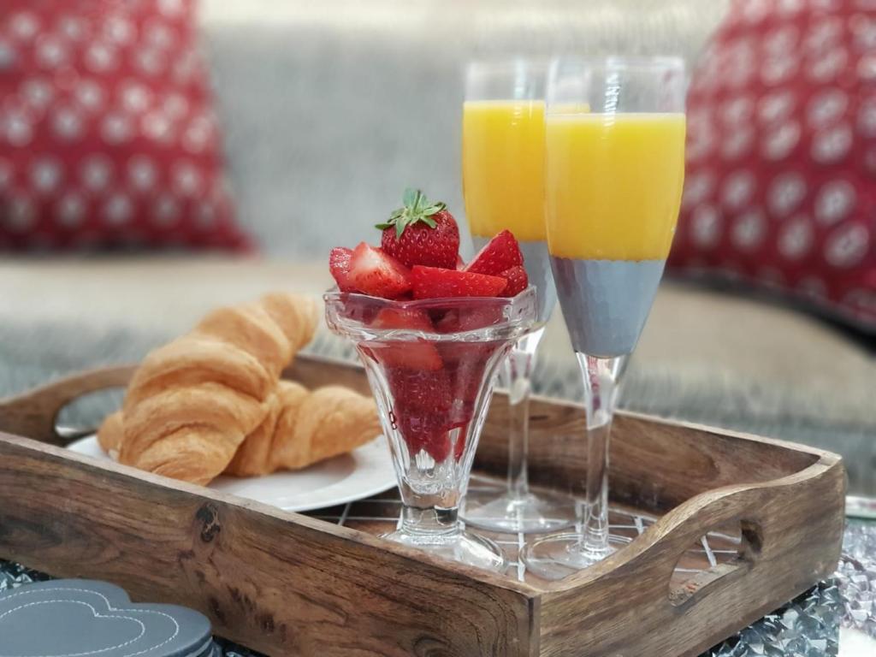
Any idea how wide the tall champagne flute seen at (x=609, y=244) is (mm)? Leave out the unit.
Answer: 51
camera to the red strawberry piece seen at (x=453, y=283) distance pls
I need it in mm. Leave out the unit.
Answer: 707
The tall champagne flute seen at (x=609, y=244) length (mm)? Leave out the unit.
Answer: 217
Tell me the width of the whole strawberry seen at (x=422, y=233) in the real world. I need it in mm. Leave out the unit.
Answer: 32
